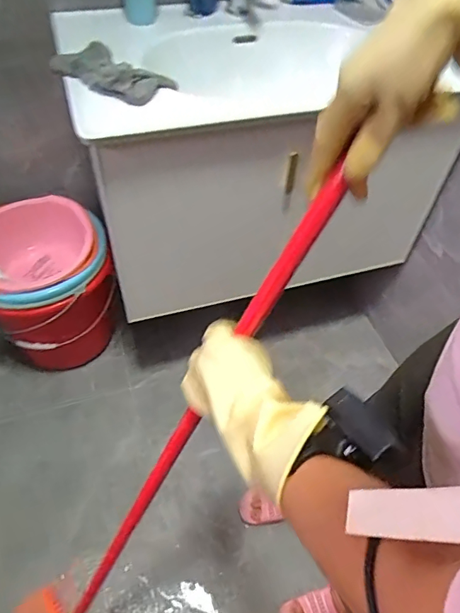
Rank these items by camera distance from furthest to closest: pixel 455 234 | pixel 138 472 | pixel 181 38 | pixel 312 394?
pixel 312 394 → pixel 138 472 → pixel 455 234 → pixel 181 38

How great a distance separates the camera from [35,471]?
113.4cm

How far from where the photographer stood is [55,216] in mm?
1186

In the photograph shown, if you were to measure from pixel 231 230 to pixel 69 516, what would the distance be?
0.813 metres

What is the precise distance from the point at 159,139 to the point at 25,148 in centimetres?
57.0

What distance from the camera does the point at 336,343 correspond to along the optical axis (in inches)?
56.84

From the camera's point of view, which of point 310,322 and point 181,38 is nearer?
point 181,38

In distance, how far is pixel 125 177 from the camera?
75.0 cm

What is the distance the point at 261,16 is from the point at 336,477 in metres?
1.084

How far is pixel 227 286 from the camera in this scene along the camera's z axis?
3.639 feet

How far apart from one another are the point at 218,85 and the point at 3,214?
0.615 metres

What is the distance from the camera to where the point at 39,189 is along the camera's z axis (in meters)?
1.361

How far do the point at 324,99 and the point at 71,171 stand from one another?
73.7 centimetres

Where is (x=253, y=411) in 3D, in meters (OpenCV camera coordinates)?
(0.020, 0.092, 0.399)

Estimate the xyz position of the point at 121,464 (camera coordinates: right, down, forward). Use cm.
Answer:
(-28.7, 41.8, 120.1)

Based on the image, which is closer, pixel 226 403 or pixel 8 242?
pixel 226 403

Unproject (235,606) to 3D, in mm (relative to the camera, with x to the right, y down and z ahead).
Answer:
(13, 662, 1008)

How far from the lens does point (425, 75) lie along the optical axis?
0.312m

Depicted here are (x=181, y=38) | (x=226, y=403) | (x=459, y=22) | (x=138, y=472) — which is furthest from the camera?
(x=138, y=472)

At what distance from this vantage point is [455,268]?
111.3cm

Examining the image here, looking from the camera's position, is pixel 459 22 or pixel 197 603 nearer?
pixel 459 22

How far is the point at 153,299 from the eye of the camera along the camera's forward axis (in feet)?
3.451

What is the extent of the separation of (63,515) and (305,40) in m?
1.322
